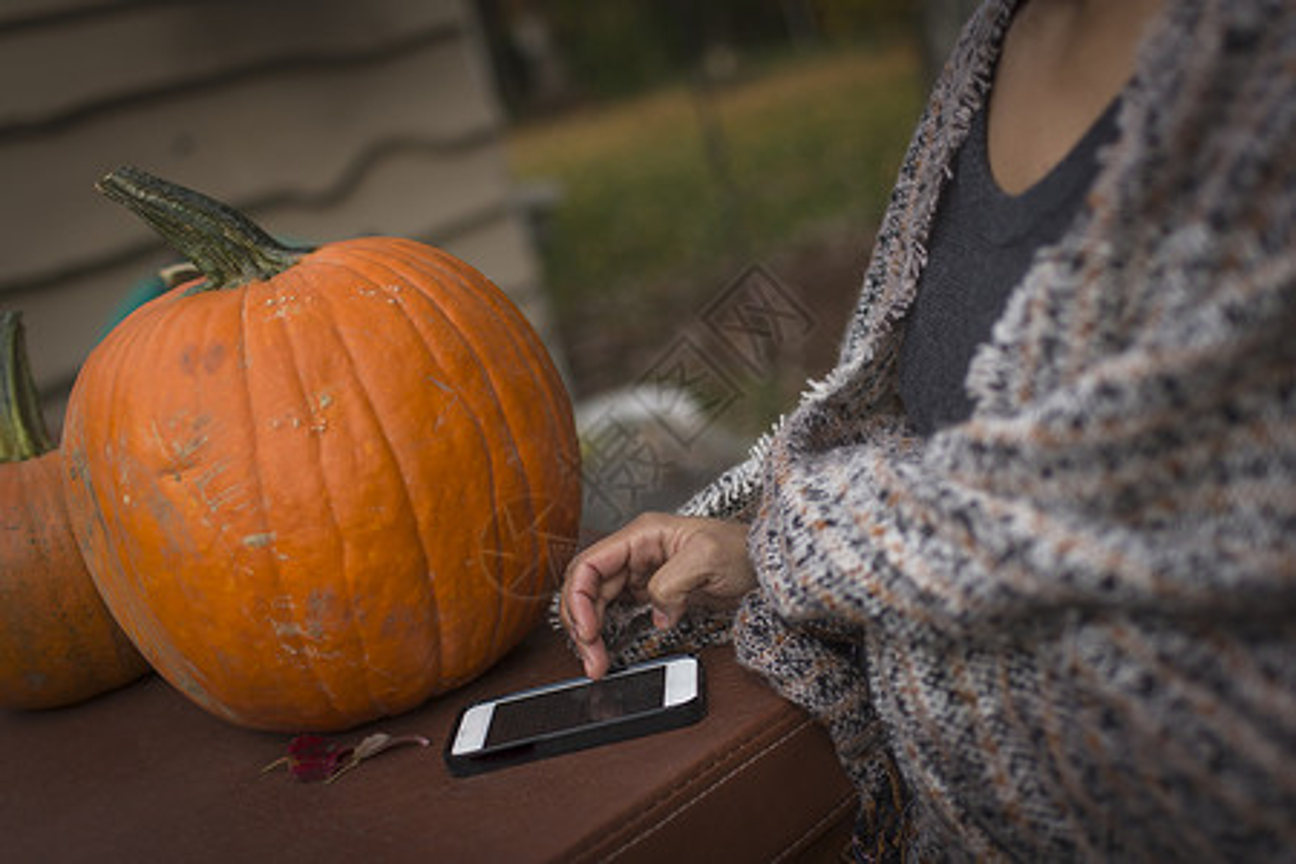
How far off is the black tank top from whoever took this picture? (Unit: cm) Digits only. 78.3
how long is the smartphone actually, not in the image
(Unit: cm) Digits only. 13.1
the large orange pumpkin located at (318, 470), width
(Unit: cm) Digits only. 30.7
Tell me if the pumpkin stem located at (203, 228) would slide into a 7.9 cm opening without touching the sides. yes
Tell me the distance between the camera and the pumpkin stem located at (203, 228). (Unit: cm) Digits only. 81.3
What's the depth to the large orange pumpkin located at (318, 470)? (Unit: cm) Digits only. 77.6
